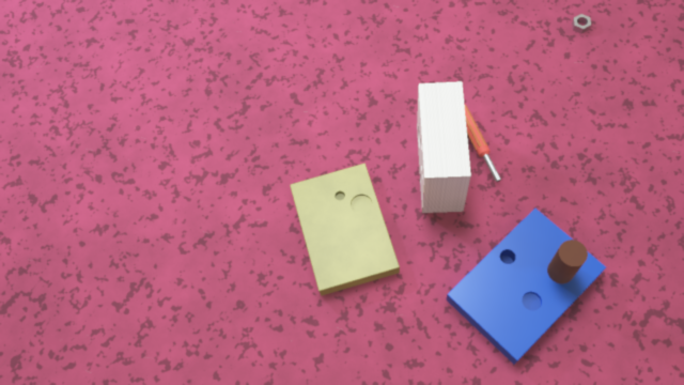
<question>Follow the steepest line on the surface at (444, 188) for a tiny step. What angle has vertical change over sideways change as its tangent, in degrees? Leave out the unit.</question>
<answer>90</answer>
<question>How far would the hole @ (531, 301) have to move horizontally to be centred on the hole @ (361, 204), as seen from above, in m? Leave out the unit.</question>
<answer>0.201</answer>
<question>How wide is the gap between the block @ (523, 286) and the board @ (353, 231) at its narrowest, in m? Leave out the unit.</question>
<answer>0.055</answer>
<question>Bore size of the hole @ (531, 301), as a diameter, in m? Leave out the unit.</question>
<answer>0.019</answer>
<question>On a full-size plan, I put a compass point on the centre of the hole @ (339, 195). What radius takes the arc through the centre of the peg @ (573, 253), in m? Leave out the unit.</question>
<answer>0.240</answer>
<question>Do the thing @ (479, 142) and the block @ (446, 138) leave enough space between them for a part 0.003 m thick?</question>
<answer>Yes.</answer>
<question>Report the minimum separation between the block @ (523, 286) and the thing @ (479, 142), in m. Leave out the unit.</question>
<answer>0.050</answer>
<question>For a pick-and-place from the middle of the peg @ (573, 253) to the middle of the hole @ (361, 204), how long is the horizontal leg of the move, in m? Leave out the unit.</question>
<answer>0.215</answer>
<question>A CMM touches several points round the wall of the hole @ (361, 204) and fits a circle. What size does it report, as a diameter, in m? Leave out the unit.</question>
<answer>0.023</answer>
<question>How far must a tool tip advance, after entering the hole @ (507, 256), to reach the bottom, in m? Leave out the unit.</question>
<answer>0.019</answer>
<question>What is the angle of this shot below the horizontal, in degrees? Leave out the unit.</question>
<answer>65</answer>
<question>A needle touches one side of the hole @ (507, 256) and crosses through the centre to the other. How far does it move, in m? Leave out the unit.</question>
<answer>0.016</answer>
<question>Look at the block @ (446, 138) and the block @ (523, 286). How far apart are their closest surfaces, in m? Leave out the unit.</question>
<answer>0.055</answer>
